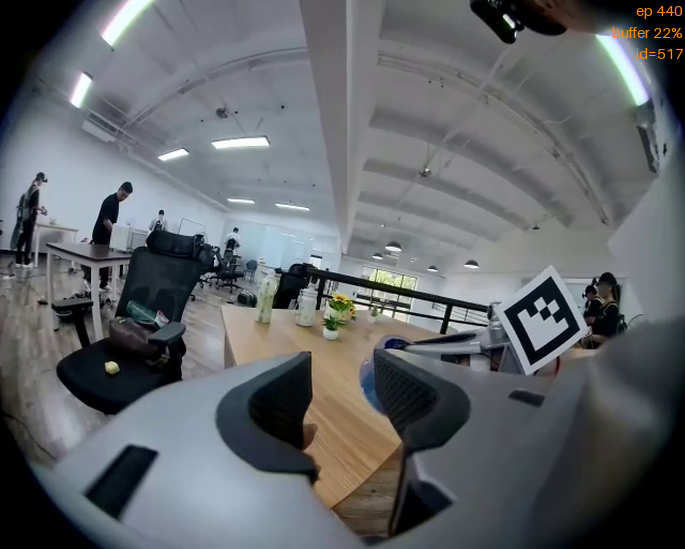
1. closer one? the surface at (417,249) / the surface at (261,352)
surface at (261,352)
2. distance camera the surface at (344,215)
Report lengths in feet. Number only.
9.9
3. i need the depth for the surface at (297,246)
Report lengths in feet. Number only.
17.4
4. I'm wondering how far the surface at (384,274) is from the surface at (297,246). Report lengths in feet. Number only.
10.6
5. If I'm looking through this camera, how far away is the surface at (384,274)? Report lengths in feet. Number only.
19.1
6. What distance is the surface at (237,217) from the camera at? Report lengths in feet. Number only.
16.4
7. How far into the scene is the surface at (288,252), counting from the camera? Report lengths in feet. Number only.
17.1
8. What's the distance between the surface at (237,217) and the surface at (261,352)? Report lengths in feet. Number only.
20.4
